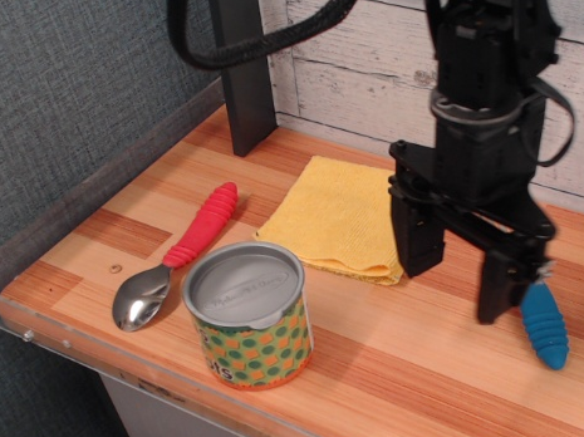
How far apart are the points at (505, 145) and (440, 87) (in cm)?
4.0
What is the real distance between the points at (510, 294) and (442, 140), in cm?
8.7
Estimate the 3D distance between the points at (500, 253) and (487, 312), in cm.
3.8
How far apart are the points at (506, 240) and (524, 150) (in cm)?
4.4
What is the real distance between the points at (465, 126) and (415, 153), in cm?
6.5
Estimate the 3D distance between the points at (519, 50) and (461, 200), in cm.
7.6
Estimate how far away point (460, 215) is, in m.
0.375
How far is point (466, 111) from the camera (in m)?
0.323
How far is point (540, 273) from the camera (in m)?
0.350
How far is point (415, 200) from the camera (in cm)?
38.5
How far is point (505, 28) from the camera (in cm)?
30.6
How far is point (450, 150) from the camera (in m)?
0.345
